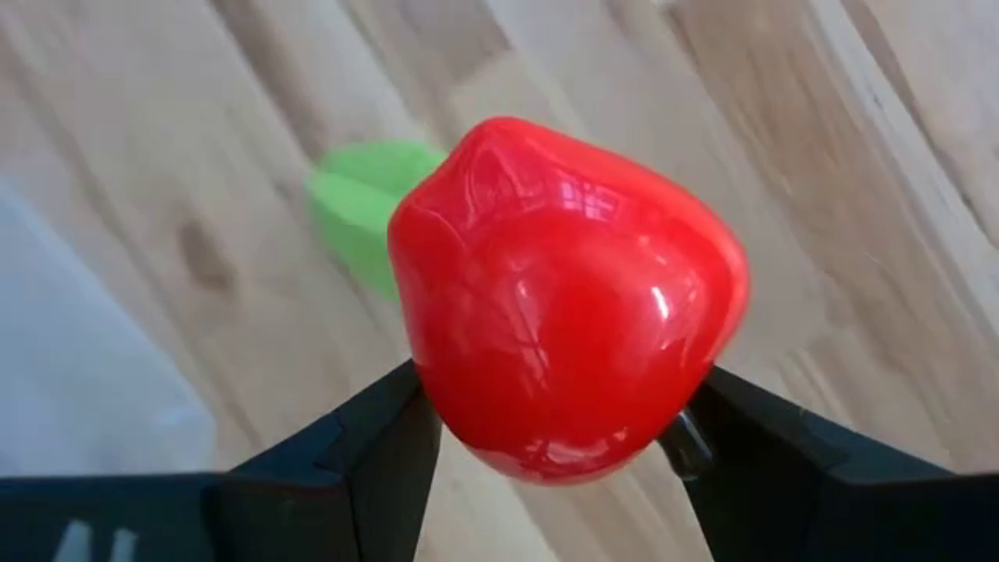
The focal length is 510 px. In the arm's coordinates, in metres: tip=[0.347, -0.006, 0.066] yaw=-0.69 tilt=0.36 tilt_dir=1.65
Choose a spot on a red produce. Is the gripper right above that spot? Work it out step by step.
Red produce: pixel (562, 305)
Where the gripper would land: (557, 370)
Gap right in the picture ≈ 0.006 m
Gap up in the picture ≈ 0.019 m
Picture right, in the arm's axes = (cos(yaw), sin(yaw)) = (cos(-0.69), sin(-0.69)) = (0.771, -0.637)
Picture up, in the arm's axes = (-sin(yaw), cos(yaw)) = (0.637, 0.771)
Move = gap right × picture right + gap up × picture up = 0.006 × (0.771, -0.637) + 0.019 × (0.637, 0.771) = (0.017, 0.011) m
New position = tip + move = (0.347, -0.006) + (0.017, 0.011) = (0.364, 0.005) m
Distance to move = √(0.017² + 0.011²) = 0.02025 m
Lined up (within 0.02 m)? 0.02025 ≥ 0.02, so no
